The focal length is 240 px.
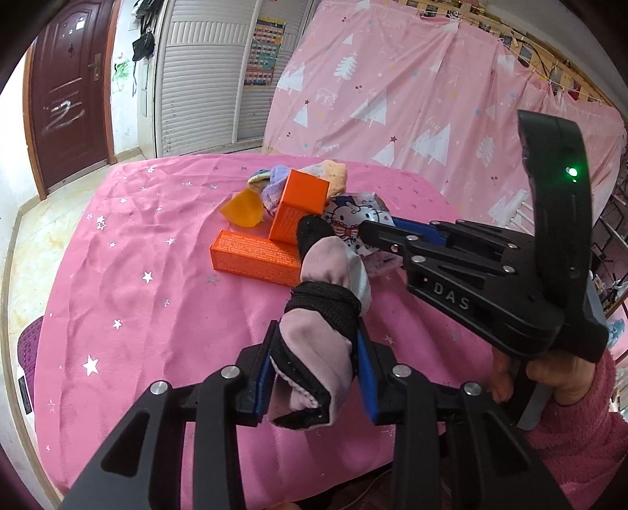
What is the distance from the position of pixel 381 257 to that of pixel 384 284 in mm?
34

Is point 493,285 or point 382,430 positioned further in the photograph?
point 382,430

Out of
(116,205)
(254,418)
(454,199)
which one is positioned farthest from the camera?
(454,199)

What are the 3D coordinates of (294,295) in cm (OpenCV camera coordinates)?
(-1.0, 1.3, 10.9)

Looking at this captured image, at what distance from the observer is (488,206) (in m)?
0.989

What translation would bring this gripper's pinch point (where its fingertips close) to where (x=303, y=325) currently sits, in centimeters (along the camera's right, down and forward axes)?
(-0.4, -1.2, -3.9)

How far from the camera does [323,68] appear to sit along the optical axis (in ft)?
3.597

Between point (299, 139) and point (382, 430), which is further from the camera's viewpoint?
point (299, 139)

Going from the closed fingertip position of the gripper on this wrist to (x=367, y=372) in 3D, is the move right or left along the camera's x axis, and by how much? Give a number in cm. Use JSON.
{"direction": "right", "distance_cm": 1.9}

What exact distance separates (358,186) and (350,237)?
0.636ft

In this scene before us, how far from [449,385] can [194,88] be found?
208.6cm

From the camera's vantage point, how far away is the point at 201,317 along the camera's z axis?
0.488 ft

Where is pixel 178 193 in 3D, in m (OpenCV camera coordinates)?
(-0.156, -0.083, 0.234)

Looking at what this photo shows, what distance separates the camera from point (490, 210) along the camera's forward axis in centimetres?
99.4

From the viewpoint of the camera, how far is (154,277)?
15.7 cm

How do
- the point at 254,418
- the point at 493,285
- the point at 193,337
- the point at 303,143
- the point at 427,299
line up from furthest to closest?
the point at 303,143 > the point at 193,337 > the point at 427,299 > the point at 493,285 > the point at 254,418

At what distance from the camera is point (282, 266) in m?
0.171

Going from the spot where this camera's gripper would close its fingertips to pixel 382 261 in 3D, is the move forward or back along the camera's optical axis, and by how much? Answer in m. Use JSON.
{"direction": "forward", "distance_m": 0.058}

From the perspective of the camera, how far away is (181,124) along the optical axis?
1.428 meters

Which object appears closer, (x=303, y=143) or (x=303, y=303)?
(x=303, y=303)

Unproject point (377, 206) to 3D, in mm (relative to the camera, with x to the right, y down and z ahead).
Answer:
(50, -47, 183)

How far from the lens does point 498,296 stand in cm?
8.3

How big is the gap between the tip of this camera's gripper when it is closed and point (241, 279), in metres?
0.079

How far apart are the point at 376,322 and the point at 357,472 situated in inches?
4.42

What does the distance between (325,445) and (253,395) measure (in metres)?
0.079

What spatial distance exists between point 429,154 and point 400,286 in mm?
1120

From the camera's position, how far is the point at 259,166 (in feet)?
1.024
